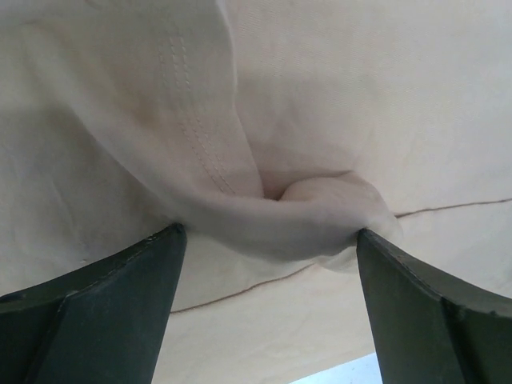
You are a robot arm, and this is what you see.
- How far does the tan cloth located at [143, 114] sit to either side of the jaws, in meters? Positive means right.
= -0.04
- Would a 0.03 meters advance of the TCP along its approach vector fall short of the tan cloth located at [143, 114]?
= No
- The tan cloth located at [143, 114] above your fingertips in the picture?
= Yes
